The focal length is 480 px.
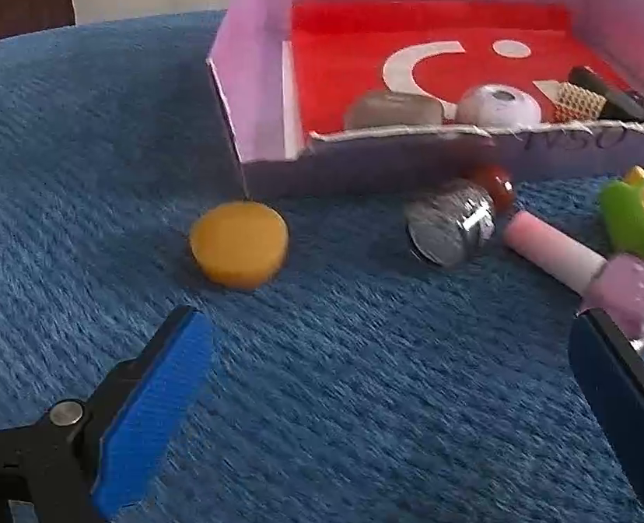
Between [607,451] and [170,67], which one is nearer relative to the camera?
[607,451]

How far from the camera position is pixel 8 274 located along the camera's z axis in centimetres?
18.5

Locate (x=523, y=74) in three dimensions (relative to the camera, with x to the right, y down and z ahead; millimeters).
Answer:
(147, -136, 313)

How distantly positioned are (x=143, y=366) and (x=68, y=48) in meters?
0.403

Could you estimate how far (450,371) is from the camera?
0.155 meters

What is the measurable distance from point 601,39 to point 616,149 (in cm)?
22.8

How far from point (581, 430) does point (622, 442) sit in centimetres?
6.7

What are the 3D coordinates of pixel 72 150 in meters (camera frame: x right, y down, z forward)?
(-0.148, -0.058, 0.252)

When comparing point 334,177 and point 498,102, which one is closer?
point 334,177

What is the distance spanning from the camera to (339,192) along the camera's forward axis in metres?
0.219

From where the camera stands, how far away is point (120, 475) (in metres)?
0.073

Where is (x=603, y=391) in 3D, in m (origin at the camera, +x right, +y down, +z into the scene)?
(0.056, 0.029, 0.085)

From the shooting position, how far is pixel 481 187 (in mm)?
188

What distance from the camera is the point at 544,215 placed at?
206 millimetres

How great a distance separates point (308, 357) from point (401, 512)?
60 mm

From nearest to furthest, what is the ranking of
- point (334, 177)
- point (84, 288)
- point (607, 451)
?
point (607, 451) < point (84, 288) < point (334, 177)

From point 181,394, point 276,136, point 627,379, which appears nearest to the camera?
point 627,379

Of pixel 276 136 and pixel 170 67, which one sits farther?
pixel 170 67

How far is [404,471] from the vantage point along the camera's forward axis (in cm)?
13.2

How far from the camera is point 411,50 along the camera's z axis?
338 millimetres

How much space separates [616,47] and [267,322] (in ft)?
1.235

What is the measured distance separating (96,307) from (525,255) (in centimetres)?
17.1

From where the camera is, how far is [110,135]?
0.856 ft
